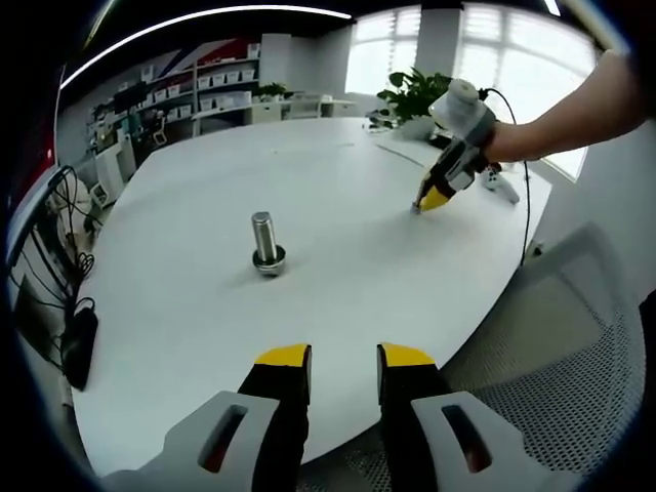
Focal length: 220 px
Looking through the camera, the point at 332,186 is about forty centimetres away.
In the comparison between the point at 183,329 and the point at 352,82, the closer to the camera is the point at 183,329.
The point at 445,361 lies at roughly sixteen centimetres from the camera.
